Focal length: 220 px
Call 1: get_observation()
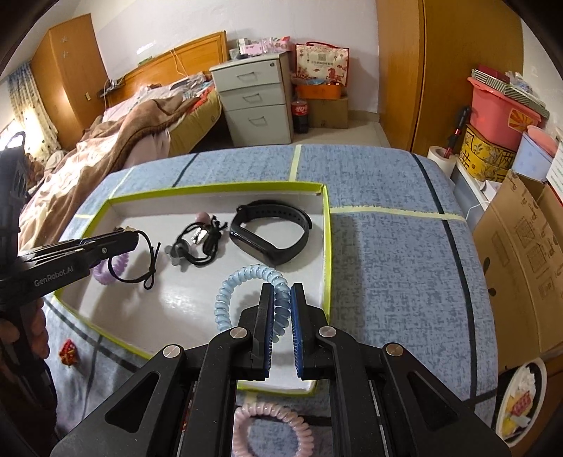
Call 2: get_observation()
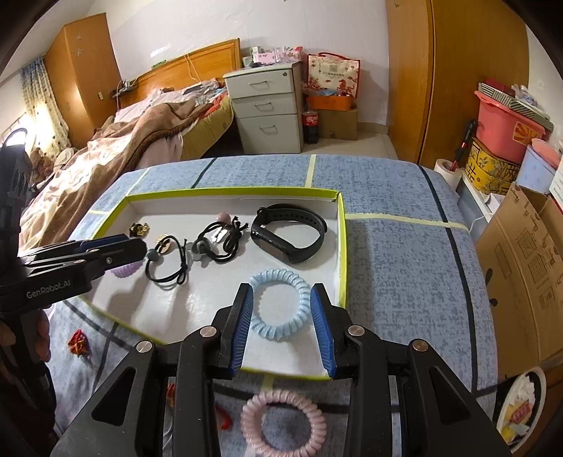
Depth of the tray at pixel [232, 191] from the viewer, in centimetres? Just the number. 20.8
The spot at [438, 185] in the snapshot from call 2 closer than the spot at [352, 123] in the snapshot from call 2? Yes.
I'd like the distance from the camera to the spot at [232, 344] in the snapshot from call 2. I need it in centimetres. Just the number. 7.2
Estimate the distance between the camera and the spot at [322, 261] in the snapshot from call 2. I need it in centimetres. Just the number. 17.4
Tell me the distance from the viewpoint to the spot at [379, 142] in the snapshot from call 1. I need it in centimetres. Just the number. 119.4
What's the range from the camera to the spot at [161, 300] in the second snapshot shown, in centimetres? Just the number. 16.6
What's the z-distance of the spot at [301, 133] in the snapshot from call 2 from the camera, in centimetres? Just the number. 126.7
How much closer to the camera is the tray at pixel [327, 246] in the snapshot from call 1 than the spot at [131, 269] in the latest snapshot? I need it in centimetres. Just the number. 5.7
